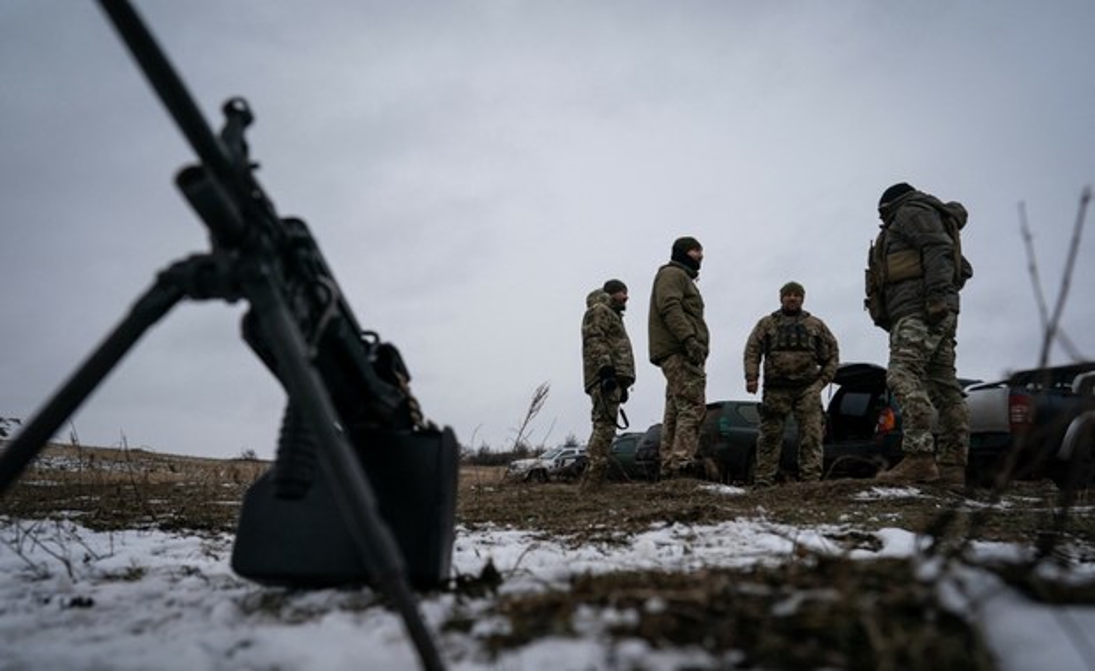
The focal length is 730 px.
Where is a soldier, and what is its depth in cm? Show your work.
Pixel: (921, 327)
Edges: (910, 186), (931, 479)
Apparent span = √((931 − 910)² + (479 − 186)²) = 294 px
Physical span ≈ 180.9 cm
Depth = focal length × physical span / apparent span = 730 × 180.9 / 294 = 449.2 cm
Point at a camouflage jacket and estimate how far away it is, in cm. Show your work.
Pixel: (922, 255)
Edges: (917, 315), (924, 193)
Apparent span = √((924 − 917)² + (315 − 193)²) = 122 px
Physical span ≈ 75.6 cm
Depth = focal length × physical span / apparent span = 730 × 75.6 / 122 = 452.4 cm
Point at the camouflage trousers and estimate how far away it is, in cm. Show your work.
Pixel: (929, 389)
Edges: (913, 316), (945, 465)
Apparent span = √((945 − 913)² + (465 − 316)²) = 152 px
Physical span ≈ 92.3 cm
Depth = focal length × physical span / apparent span = 730 × 92.3 / 152 = 443.3 cm
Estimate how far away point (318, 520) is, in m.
1.989
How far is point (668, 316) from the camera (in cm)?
564.4
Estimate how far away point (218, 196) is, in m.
1.534
